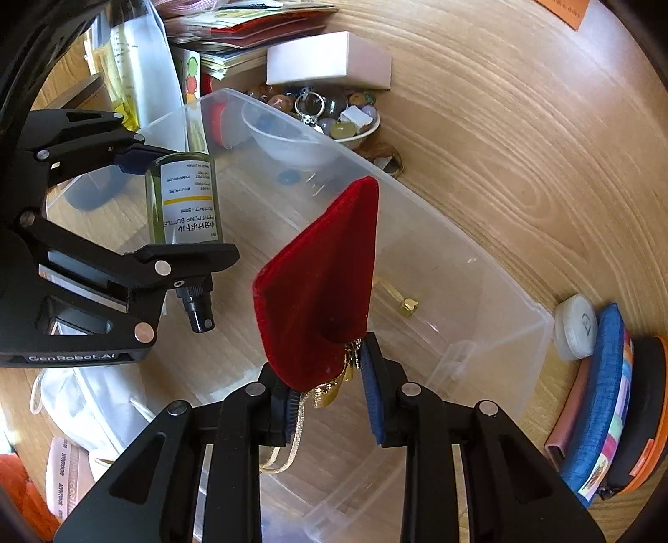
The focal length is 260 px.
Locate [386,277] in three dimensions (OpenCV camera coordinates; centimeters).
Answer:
(3.7, 0.0, 16.9)

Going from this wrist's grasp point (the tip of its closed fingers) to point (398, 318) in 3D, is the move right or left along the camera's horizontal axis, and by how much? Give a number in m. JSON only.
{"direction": "right", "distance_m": 0.044}

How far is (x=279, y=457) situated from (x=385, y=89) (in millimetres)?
278

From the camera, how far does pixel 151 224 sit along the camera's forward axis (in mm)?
104

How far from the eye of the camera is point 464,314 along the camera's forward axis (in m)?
0.135

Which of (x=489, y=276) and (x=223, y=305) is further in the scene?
(x=223, y=305)

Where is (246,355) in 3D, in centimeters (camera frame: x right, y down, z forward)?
(-5.0, 4.6, 14.2)

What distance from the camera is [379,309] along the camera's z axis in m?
0.163

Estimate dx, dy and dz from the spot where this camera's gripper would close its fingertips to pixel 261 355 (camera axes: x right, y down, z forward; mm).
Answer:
(-41, 9, 14)

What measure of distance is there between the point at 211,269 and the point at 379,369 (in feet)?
0.282

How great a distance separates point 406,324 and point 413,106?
17.7cm

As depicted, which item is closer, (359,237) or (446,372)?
(359,237)

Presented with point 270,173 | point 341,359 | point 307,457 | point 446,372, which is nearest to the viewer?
point 341,359

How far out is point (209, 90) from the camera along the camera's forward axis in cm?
14.3

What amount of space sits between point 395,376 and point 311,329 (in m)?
0.035

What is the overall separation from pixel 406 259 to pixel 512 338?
76 millimetres

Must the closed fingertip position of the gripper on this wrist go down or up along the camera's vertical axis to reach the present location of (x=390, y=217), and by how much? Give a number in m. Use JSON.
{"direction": "up", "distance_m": 0.068}

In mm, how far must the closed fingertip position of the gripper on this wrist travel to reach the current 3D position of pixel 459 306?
76

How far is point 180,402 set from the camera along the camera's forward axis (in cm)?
6.5

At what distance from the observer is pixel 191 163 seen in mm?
106

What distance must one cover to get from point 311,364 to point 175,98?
0.227 m

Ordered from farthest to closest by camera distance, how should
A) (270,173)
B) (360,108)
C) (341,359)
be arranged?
(270,173) > (360,108) > (341,359)

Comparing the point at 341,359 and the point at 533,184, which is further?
the point at 533,184

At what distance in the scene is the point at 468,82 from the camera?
130mm

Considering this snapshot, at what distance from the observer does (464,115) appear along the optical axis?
153 millimetres

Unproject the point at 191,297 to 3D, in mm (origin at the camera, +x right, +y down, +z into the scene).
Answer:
(-67, 9, 111)

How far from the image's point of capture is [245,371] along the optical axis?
0.452 ft
